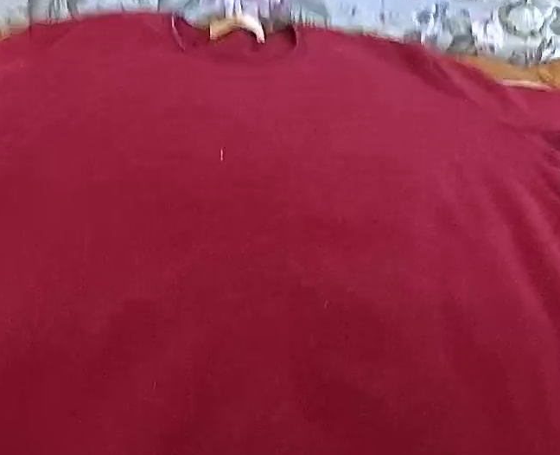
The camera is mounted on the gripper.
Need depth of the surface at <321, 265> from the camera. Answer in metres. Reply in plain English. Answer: From the viewpoint of this photo, the surface at <321, 265> is 0.210 m away.
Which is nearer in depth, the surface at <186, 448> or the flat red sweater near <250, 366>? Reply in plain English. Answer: Weighing the surface at <186, 448> against the flat red sweater near <250, 366> for camera distance, the nearer is the surface at <186, 448>.
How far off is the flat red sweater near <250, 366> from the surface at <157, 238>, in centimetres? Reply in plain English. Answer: In the real scene, the surface at <157, 238> and the flat red sweater near <250, 366> are separated by 6.8 cm, point to point.
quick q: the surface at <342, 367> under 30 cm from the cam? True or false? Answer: True.
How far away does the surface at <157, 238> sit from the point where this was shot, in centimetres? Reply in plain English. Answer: From the lens, the surface at <157, 238> is about 20.7 cm away.
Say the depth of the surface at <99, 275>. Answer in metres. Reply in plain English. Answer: Relative to the camera, the surface at <99, 275> sits at a depth of 0.189 m.
